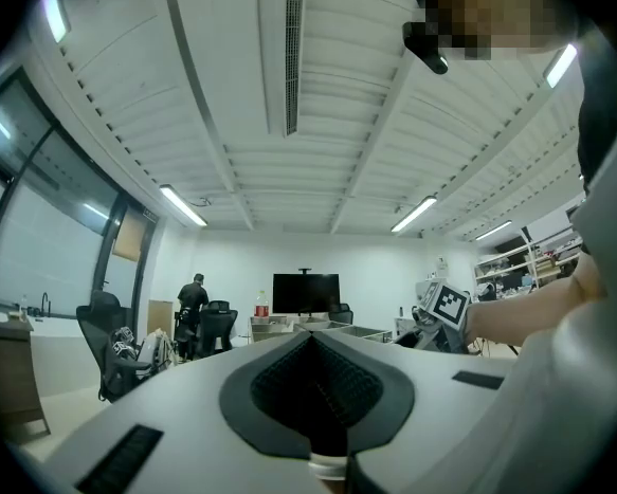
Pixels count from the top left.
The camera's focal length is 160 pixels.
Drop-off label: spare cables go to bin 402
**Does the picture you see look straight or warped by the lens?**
Warped, like a fisheye view

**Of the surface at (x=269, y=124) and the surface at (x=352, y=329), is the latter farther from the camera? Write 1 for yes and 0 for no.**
0

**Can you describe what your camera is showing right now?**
A wide-angle view of a bright workshop or office, with gripper parts in the foreground, someone close by on the right, and a person in dark clothes standing near office chairs in the background.

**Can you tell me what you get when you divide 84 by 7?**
It's 12

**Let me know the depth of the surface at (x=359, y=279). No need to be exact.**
approx. 3.3 m

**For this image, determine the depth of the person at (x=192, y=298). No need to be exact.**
approx. 2.2 m

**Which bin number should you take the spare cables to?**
The spare cables should go to bin 402.

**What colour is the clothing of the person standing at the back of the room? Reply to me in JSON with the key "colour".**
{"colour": "black"}

